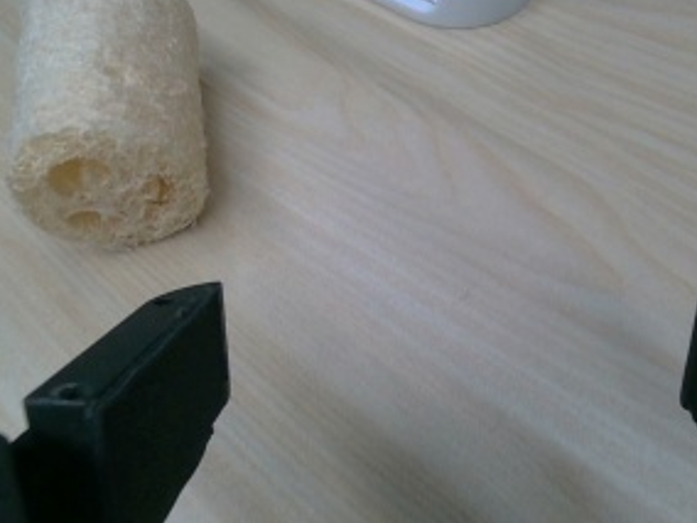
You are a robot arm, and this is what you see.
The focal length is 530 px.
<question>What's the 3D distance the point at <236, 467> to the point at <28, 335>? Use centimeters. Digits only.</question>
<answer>7.4</answer>
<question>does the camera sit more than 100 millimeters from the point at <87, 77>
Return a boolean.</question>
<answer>True</answer>
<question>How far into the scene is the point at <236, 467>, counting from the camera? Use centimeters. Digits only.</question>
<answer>13.3</answer>
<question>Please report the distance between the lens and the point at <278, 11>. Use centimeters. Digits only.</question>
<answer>22.6</answer>
